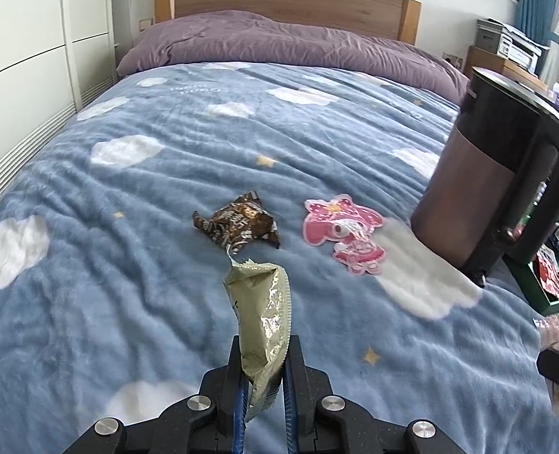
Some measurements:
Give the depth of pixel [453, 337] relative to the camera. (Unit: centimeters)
25.9
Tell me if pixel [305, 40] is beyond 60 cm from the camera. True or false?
True
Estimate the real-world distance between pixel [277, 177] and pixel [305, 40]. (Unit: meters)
0.993
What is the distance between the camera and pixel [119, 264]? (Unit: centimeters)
28.9
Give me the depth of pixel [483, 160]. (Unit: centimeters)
25.5
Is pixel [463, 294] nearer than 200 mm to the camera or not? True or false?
False
